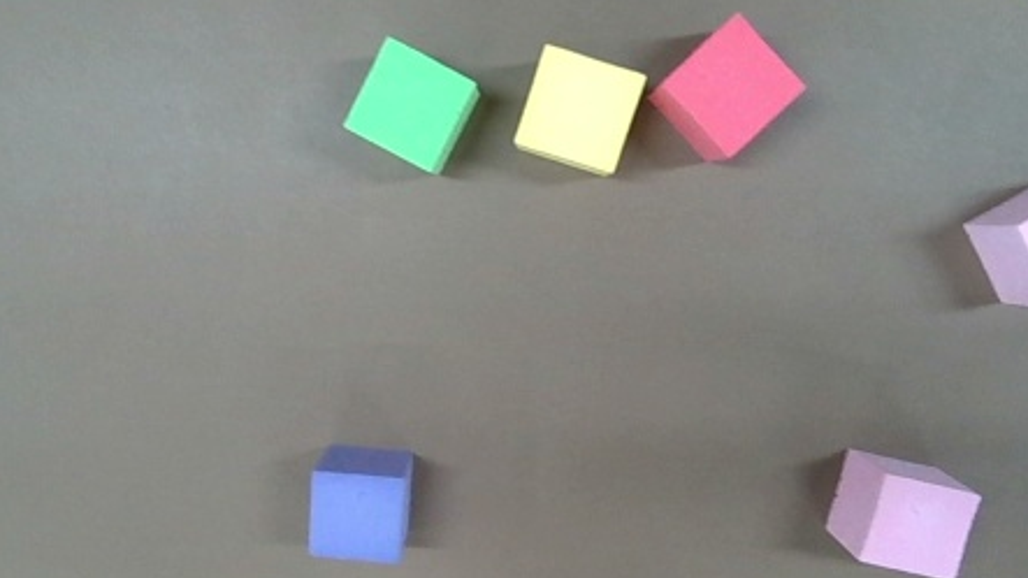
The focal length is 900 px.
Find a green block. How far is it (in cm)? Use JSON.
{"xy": [414, 103], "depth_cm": 54.1}
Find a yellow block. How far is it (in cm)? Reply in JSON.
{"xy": [585, 100], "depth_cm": 53.5}
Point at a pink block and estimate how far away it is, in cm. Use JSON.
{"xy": [899, 514], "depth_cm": 56.4}
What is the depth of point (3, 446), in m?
0.656
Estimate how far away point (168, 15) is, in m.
0.600
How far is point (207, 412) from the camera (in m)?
0.642
